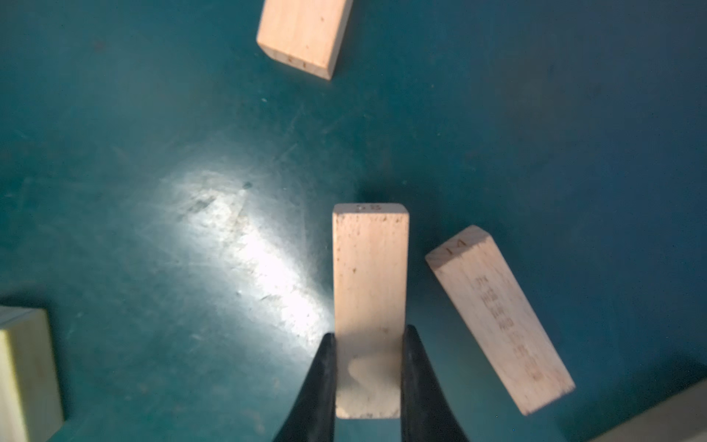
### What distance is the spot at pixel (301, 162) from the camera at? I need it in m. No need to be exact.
0.10 meters.

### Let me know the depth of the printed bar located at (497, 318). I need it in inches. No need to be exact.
I'd estimate 4 inches.

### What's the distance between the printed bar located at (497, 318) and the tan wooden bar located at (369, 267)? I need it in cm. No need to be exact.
Roughly 6 centimeters in a straight line.

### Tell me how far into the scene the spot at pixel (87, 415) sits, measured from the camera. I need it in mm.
123 millimeters or so.

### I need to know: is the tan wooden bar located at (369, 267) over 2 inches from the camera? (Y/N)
Y

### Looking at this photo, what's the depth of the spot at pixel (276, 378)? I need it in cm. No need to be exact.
12 centimeters, roughly.

